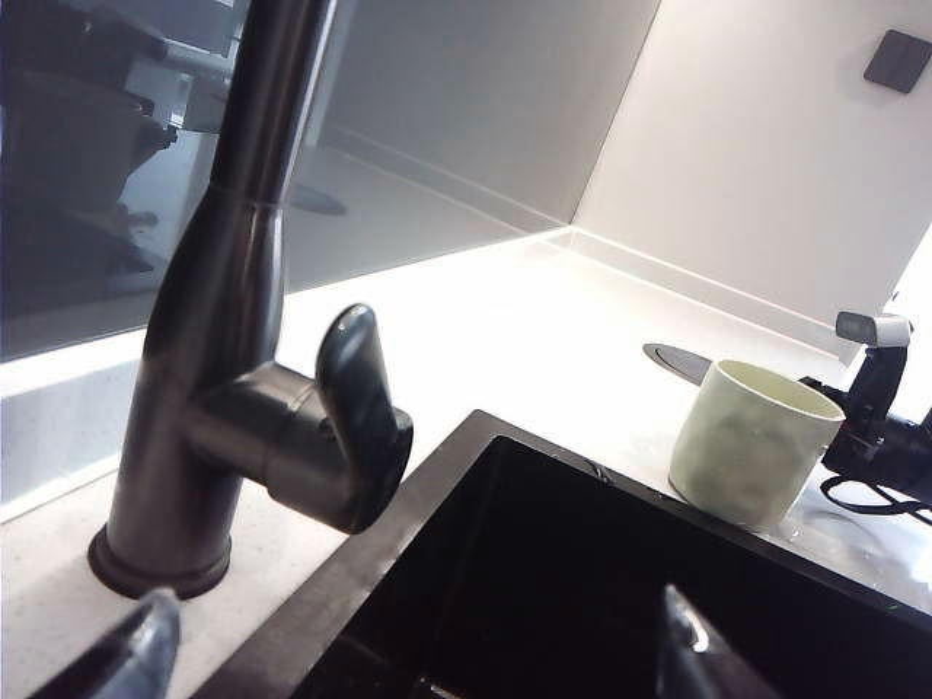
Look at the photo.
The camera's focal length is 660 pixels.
[request] In a sideways sweep starting at the far left edge of the camera view, does the gripper line up with the mug near column 759, row 428 before or after its current spot?
[reply] After.
[request] Relative to the mug near column 759, row 428, is the camera's pointing error a rightward one?
[reply] No.
